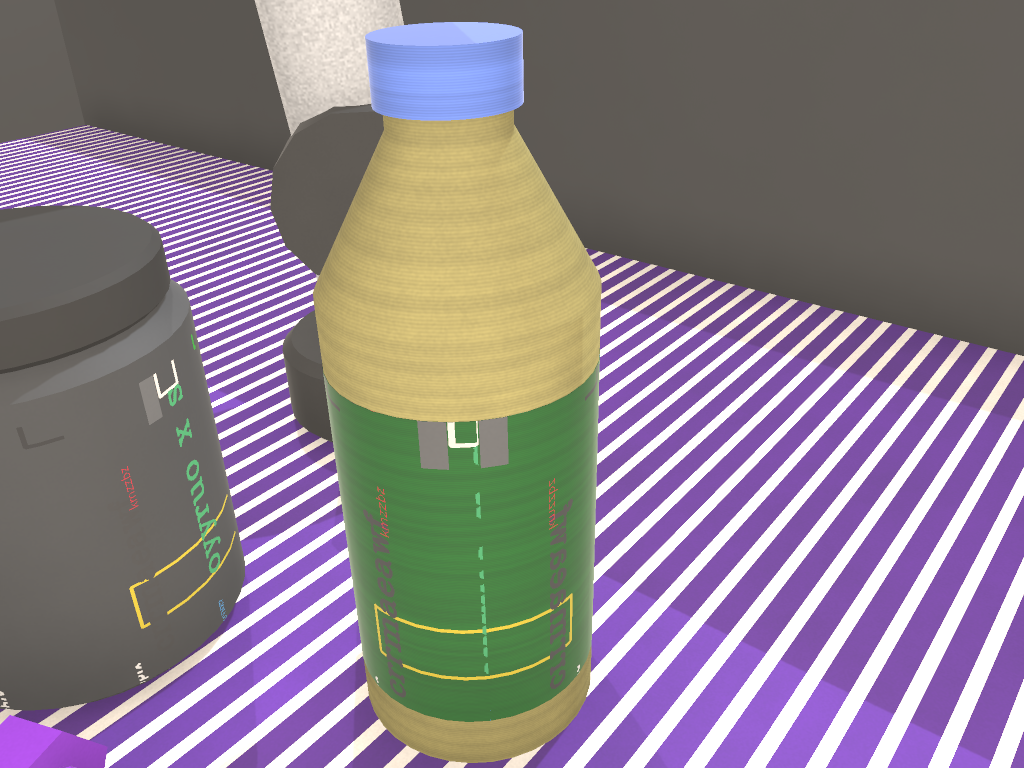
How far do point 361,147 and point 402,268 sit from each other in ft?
0.470

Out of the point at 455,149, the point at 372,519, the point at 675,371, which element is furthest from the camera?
the point at 675,371

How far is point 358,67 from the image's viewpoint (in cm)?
29.9

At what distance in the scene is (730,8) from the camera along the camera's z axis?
435 millimetres

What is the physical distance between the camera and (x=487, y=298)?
172 millimetres

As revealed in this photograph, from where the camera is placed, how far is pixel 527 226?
6.94 inches

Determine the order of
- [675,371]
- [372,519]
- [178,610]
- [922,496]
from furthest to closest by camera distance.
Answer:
[675,371] > [922,496] > [178,610] > [372,519]

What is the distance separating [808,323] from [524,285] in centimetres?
30.6

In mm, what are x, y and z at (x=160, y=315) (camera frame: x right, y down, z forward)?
(-88, -17, 228)

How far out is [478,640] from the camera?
0.208 meters

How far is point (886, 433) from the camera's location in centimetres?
35.7

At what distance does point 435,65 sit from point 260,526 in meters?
0.199

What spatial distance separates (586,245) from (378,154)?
0.376m

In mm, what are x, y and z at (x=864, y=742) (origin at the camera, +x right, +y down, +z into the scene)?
(90, 91, 231)

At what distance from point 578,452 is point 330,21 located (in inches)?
6.92

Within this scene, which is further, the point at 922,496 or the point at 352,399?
the point at 922,496

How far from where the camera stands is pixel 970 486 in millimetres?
325

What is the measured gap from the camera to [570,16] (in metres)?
0.491

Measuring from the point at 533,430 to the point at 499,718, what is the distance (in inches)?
3.18

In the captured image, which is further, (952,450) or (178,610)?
(952,450)

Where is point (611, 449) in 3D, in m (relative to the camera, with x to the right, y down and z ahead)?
(0.038, 0.025, 0.351)

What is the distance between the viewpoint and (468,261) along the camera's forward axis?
6.74 inches

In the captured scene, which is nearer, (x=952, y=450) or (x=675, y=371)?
(x=952, y=450)
